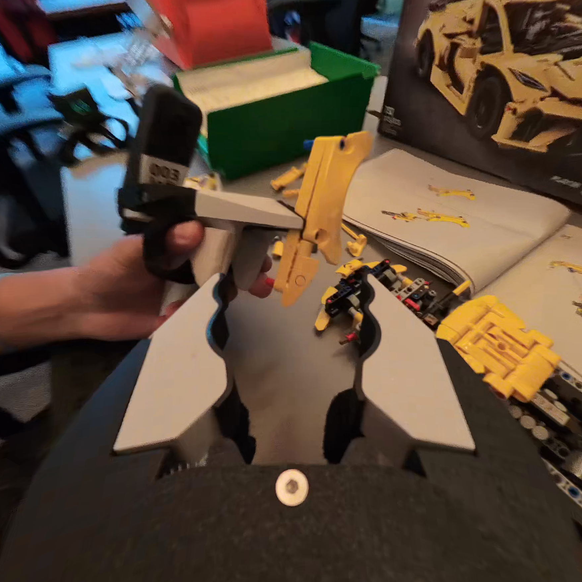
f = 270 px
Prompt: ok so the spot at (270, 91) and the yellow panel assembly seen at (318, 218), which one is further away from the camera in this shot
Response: The spot at (270, 91)

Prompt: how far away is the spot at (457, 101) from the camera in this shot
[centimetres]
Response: 38.6 centimetres

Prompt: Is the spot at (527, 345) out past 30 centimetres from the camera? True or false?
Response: False

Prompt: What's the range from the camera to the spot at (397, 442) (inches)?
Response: 2.4 inches

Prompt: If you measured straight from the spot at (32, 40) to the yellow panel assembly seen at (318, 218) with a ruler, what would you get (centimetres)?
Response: 317.2 centimetres

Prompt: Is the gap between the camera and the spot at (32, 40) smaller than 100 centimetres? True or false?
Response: False

